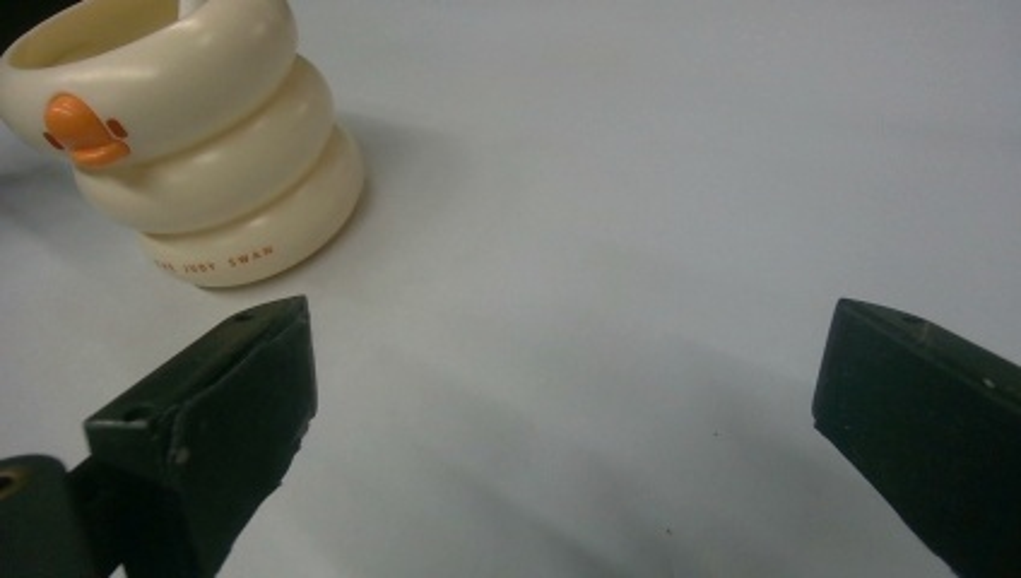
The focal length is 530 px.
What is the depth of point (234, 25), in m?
0.167
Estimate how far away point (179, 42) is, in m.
0.158
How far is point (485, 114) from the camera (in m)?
0.276
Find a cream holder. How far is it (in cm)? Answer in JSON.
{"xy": [181, 104], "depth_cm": 16.2}
